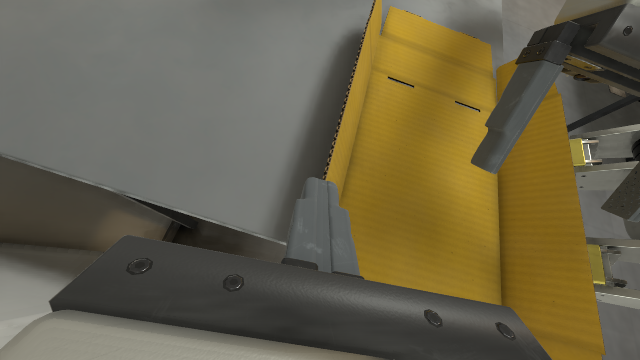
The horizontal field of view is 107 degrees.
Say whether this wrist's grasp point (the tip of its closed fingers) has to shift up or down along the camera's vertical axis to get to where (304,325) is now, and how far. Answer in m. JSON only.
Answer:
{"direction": "down", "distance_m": 0.023}

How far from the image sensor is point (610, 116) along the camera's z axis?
1.645 meters

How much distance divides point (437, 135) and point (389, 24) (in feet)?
0.594

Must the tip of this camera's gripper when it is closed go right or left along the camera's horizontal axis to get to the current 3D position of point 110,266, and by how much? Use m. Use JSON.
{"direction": "left", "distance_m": 0.044}

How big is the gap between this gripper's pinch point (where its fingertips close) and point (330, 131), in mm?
127

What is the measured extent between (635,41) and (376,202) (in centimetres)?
18.7

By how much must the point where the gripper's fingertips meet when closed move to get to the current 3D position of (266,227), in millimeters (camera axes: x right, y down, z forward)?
(-47, 35, 62)

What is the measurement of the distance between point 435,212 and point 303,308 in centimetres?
23.1

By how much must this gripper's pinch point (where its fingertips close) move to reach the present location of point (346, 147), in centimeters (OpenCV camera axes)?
(2.6, -3.9, 7.4)

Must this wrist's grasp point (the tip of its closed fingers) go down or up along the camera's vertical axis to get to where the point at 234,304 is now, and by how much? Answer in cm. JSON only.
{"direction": "down", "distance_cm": 1.8}

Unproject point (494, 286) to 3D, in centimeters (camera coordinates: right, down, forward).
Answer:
(17.1, 10.4, 23.2)

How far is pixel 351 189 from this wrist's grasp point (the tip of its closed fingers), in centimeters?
9.3

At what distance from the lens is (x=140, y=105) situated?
0.762 feet

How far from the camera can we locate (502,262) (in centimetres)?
24.1

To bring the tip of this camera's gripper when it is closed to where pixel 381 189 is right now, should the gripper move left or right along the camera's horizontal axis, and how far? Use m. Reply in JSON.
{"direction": "right", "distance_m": 0.065}

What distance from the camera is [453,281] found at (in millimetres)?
227

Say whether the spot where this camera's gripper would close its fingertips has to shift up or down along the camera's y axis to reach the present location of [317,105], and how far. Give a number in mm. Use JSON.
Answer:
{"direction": "up", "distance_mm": 93}

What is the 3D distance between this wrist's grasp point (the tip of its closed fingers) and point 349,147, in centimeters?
10.1

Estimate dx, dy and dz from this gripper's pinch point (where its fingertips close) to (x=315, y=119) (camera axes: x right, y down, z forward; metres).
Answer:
(-0.004, -0.075, 0.111)

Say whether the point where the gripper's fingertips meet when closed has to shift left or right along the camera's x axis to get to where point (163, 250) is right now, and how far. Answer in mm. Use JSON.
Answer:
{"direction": "left", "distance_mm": 37}
